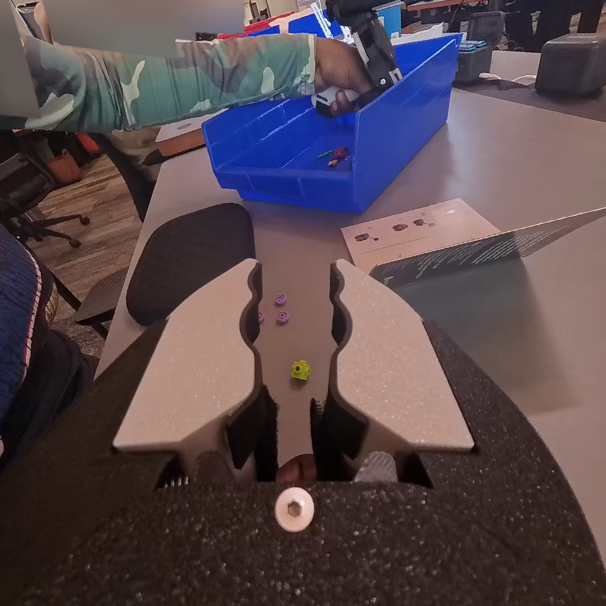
**Question:** What depth would a depth sensor at the camera report for the spot at pixel (235,156) in centimetres? A rough figure will do. Answer in JSON.
**Answer:** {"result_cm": 41}

**Question:** What depth would a depth sensor at the camera report for the spot at pixel (421,71) in centimetres? A rough figure will do. Answer in JSON.
**Answer:** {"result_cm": 32}

**Question:** What depth would a depth sensor at the camera report for the spot at pixel (592,122) in centimetres? A rough figure will do. Answer in JSON.
**Answer:** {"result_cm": 36}

**Question:** What depth would a depth sensor at the camera report for the spot at pixel (311,189) in centimetres? A rough figure will do. Answer in JSON.
**Answer:** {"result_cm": 33}

**Question:** What depth would a depth sensor at the camera report for the spot at pixel (172,347) in centimetres? A rough figure will do. Answer in JSON.
**Answer:** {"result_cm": 9}

**Question:** What depth would a depth sensor at the camera report for the spot at pixel (248,242) in centimetres? A rough figure will do. Answer in JSON.
**Answer:** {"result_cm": 33}

**Question:** If I'm looking through this camera, how far away is the spot at pixel (179,286) in centimetres? A rough figure will do. Answer in JSON.
**Answer:** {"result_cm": 30}

